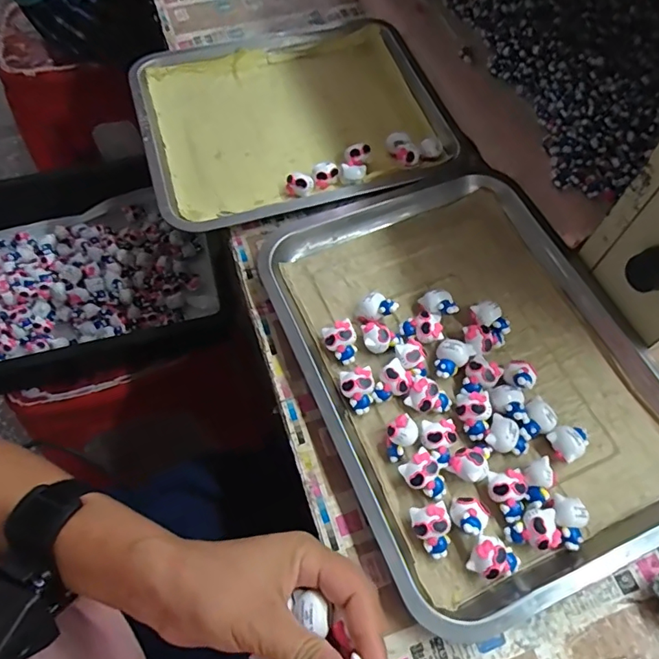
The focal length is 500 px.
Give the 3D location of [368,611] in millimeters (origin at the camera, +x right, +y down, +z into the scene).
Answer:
(20, 145, 251)

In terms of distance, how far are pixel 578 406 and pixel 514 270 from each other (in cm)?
13.3

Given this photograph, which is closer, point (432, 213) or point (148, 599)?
point (148, 599)

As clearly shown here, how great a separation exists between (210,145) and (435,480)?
396mm

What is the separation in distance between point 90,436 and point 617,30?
2.661 ft

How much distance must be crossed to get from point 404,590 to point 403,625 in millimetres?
26

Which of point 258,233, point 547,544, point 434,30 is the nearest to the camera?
point 547,544

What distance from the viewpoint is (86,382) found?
0.654 meters

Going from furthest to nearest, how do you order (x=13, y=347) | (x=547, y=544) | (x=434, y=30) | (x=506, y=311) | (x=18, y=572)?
(x=13, y=347)
(x=434, y=30)
(x=506, y=311)
(x=547, y=544)
(x=18, y=572)

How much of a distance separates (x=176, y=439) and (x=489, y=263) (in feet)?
1.598

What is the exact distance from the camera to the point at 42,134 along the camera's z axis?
3.527 ft

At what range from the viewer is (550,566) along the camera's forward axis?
1.070 feet

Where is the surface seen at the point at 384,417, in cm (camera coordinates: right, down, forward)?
(4.3, 6.8, 38.0)

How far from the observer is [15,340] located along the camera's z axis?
673 mm

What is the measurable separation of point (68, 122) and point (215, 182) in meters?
0.760

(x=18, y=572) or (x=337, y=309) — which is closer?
(x=18, y=572)

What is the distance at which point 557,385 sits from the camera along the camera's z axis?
39.6 cm

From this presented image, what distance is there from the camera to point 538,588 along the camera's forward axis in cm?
31.2

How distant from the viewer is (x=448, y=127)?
0.532m

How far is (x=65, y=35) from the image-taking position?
3.116 feet

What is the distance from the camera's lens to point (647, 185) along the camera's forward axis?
351 millimetres

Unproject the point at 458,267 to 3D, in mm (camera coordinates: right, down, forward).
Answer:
(118, -56, 452)
